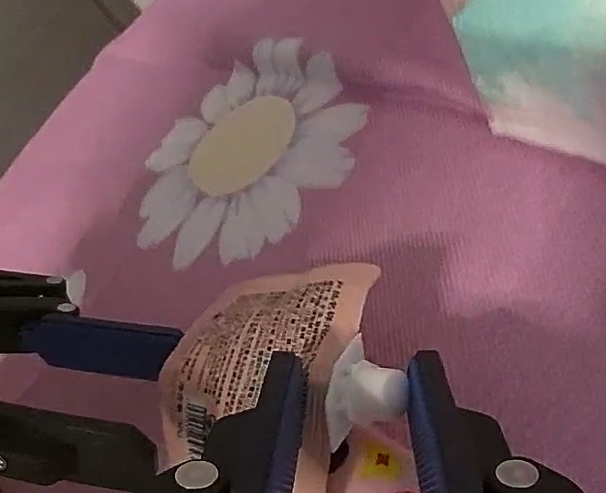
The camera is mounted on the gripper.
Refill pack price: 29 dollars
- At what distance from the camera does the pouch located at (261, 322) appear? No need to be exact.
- 6 in
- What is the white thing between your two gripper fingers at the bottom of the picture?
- A pouch's plastic cap
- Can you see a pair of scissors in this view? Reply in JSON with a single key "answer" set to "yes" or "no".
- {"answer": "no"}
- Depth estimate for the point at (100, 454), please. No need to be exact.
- 5 in
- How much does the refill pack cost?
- The refill pack costs 29 dollars.
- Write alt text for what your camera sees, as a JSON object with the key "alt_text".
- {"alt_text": "Dark robot gripper fingers around the white cap of a peach-coloured pouch, above pink fabric with a white daisy print."}
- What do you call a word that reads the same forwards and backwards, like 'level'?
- A palindrome
